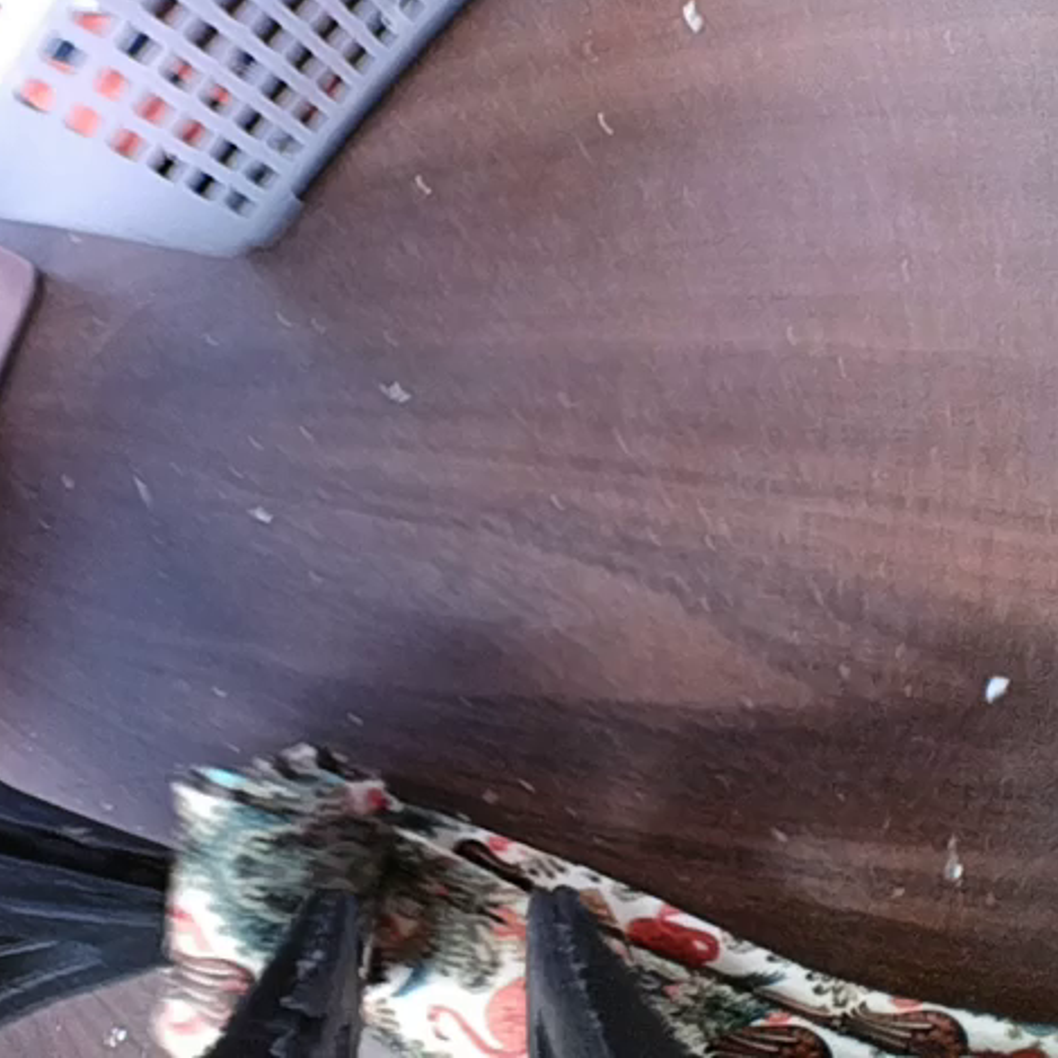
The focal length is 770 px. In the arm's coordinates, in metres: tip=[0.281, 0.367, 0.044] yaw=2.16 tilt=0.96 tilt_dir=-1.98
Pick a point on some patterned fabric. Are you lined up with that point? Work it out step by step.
Patterned fabric: at (278, 831)
Going straight down, the gripper lands at: (439, 924)
Offset right in the picture ≈ -0.018 m
Offset up in the picture ≈ 0.012 m
Picture right, in the arm's axes = (cos(yaw), sin(yaw)) = (cos(2.16), sin(2.16)) = (-0.556, 0.831)
Picture up, in the arm's axes = (-sin(yaw), cos(yaw)) = (-0.831, -0.556)
Move = offset right * picture right + offset up * picture up = -0.018 * (-0.556, 0.831) + 0.012 * (-0.831, -0.556) = (0.000, -0.022) m
New position = tip + move = (0.281, 0.367) + (0.000, -0.022) = (0.281, 0.345) m
Length of the move = sqrt(0.000^2 + (-0.022)^2) = 0.022 m
Lined up (within 0.02 m)? 0.022 >= 0.02, so no
